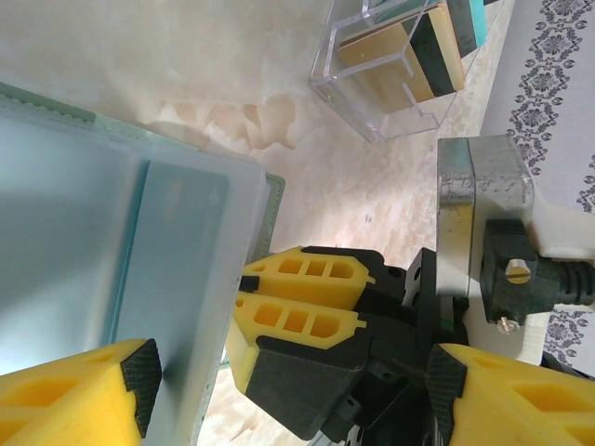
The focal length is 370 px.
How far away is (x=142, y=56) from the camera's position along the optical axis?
0.118 m

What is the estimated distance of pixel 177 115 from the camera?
0.442 ft

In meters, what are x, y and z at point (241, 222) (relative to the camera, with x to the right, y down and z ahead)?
(-0.012, -0.001, 0.092)

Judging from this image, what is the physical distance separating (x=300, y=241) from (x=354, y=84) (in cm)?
10.6

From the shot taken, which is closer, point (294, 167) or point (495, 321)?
point (495, 321)

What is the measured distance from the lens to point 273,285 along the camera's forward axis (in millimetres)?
163

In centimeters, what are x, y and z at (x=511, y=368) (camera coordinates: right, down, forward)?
(4.5, 2.9, 7.5)

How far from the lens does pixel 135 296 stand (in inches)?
4.64

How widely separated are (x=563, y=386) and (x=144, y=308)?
0.106m

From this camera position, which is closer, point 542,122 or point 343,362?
point 343,362

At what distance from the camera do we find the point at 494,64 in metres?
0.592

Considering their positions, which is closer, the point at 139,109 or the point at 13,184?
the point at 13,184

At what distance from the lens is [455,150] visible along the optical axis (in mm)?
114

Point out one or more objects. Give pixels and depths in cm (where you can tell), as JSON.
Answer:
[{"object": "clear box", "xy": [372, 103]}, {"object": "teal rectangle", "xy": [181, 252], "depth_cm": 10.1}]

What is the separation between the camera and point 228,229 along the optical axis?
9.1cm

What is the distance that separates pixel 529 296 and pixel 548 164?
2.155 feet

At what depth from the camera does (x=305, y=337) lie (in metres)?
0.130

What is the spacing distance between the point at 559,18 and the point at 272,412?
2.482 ft
